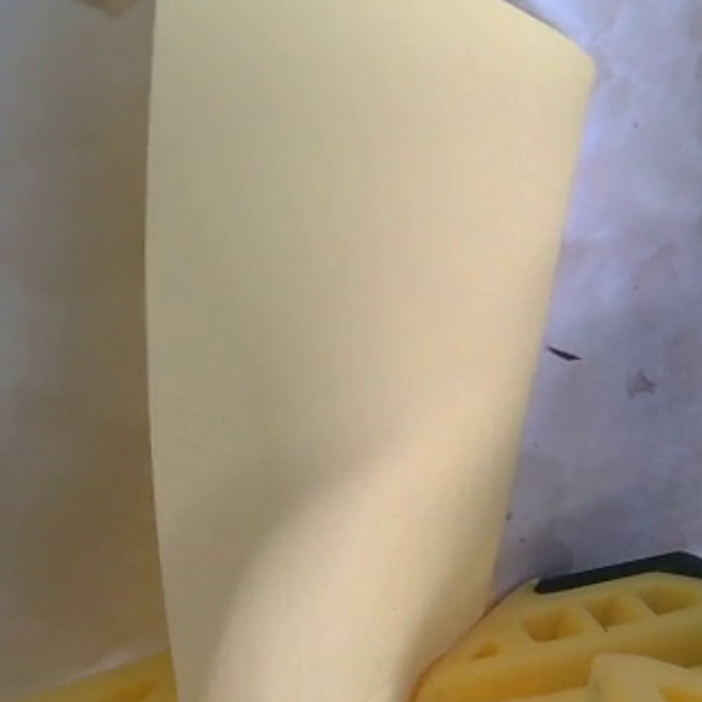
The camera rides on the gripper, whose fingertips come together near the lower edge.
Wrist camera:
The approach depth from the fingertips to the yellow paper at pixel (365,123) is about 3.8 cm.
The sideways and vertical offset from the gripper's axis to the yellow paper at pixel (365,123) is 0.6 cm left and 5.4 cm up.
